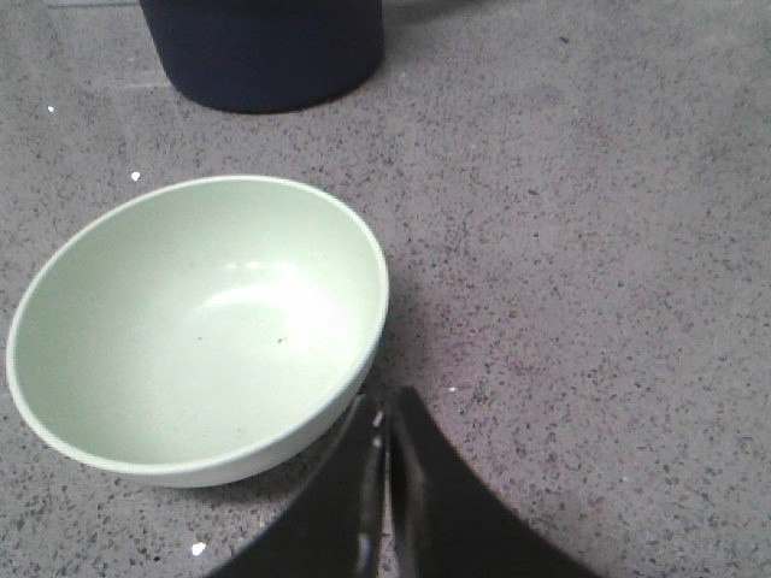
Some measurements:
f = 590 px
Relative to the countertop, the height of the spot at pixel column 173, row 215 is 43 millimetres.
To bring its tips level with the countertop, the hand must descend 112 millimetres.
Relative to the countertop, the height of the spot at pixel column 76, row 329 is 32 millimetres.
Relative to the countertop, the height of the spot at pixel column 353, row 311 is 21 millimetres.
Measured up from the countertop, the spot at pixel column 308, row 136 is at 0 millimetres.
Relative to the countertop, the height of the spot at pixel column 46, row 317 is 46 millimetres.
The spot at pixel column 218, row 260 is 17 millimetres above the countertop.
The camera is 221 millimetres above the countertop.
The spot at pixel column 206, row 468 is 54 millimetres above the countertop.
